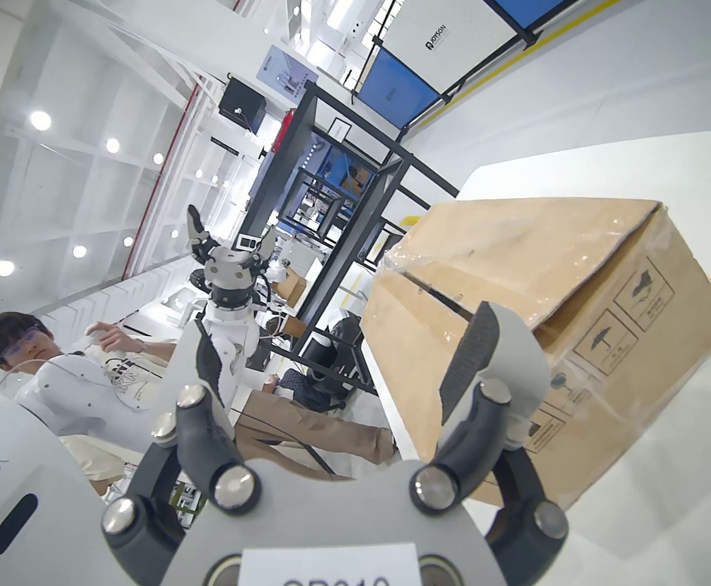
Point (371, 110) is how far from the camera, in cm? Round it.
377cm
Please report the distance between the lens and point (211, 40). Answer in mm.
3128mm
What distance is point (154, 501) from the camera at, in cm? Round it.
6cm
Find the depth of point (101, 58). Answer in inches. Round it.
125in
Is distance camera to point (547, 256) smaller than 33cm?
yes
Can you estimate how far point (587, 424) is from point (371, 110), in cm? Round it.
445cm
